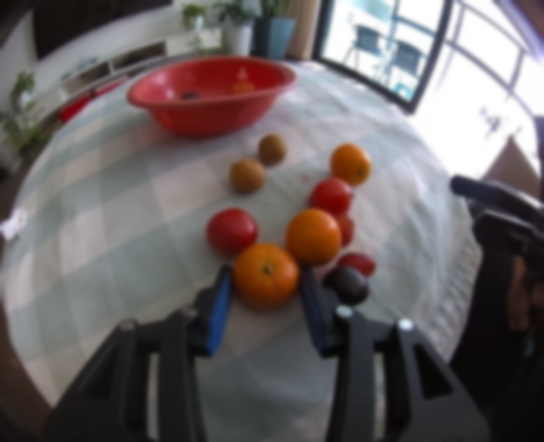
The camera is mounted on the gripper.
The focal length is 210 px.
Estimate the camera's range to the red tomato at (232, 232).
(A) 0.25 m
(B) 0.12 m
(B)

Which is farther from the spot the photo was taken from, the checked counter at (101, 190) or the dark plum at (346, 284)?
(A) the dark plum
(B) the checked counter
(B)

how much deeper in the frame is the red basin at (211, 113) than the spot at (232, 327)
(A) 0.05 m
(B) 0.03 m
(A)

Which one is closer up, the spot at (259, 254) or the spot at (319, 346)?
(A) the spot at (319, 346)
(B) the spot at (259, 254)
(A)

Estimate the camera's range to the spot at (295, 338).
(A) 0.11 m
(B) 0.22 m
(A)

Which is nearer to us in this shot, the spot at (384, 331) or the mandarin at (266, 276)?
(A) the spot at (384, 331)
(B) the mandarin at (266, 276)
(A)

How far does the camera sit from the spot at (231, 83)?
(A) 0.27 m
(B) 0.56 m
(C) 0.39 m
(A)

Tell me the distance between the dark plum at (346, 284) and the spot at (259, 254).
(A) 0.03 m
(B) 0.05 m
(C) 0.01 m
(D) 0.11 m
(B)

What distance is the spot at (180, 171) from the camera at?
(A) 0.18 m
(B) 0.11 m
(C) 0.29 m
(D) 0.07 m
(A)

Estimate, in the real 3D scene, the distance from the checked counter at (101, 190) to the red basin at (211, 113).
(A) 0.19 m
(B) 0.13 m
(B)

